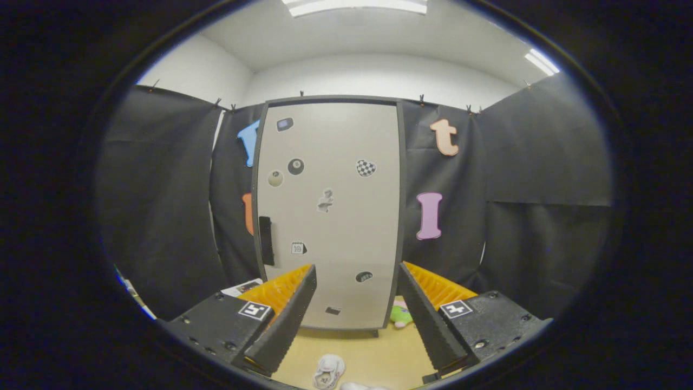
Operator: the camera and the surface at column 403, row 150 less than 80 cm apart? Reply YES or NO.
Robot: YES
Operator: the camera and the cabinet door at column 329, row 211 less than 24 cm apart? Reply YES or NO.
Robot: NO
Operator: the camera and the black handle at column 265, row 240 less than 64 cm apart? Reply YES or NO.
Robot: YES
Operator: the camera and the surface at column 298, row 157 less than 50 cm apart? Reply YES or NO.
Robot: YES
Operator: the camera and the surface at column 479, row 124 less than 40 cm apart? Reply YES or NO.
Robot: NO
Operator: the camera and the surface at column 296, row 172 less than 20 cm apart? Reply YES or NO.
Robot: NO
